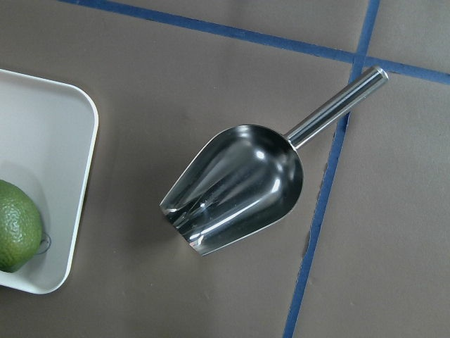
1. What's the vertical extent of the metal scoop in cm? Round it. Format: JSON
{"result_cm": 6}
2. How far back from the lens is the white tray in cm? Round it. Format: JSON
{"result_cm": 34}
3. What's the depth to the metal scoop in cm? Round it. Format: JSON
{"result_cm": 31}
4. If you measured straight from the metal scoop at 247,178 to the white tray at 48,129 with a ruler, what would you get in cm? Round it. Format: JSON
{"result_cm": 21}
